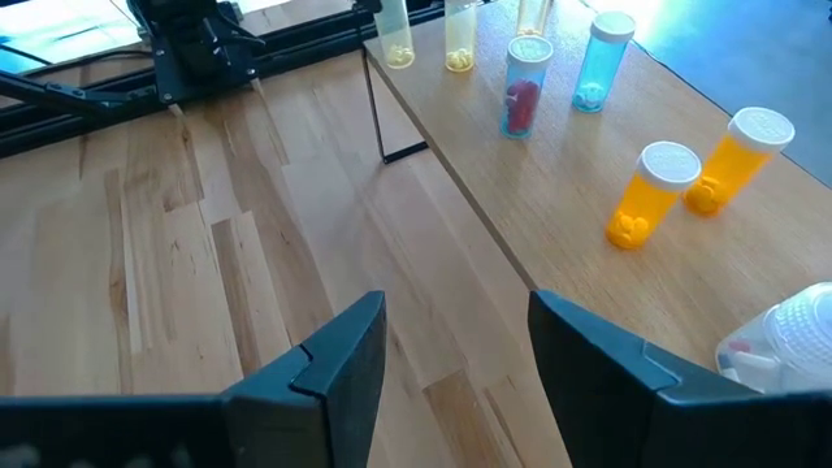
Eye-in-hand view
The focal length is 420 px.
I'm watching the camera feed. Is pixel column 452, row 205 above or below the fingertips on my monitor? above
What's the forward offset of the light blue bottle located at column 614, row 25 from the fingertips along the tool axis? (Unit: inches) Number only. 7.4
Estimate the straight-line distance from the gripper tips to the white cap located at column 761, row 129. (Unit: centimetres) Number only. 19.2
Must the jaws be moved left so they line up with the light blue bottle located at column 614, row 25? no
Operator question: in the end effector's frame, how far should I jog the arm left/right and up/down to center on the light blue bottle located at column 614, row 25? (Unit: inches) right by 4.1; up by 3.4
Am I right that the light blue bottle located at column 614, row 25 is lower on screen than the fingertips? no
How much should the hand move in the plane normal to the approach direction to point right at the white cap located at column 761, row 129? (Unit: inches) right by 6.0; up by 1.3
